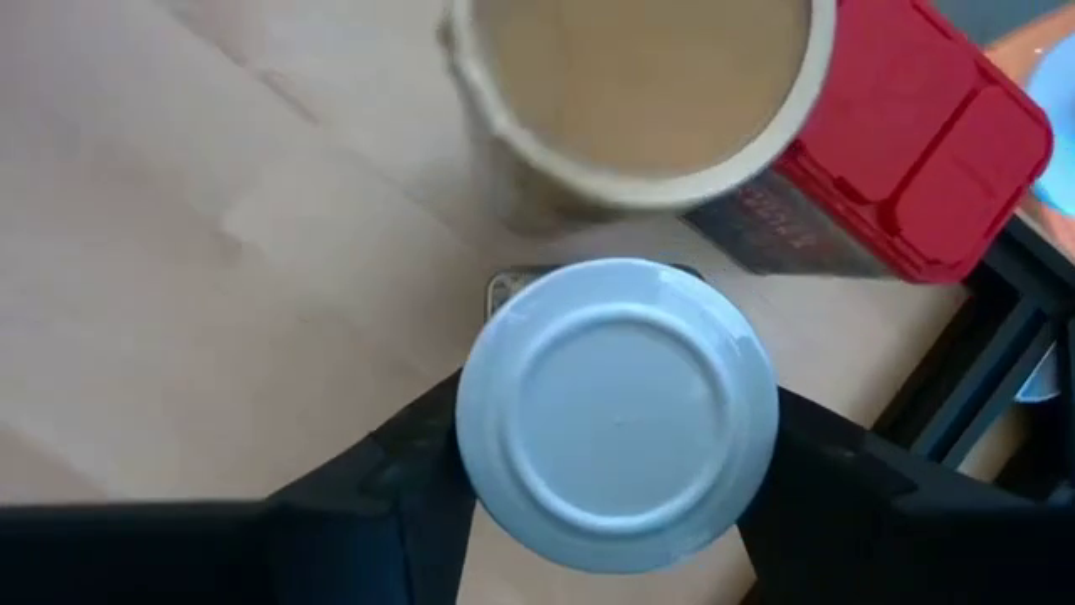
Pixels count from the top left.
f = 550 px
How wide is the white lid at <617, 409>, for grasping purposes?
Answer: Approx. 4.6 centimeters.
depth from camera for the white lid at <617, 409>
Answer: Approx. 7.6 centimeters.
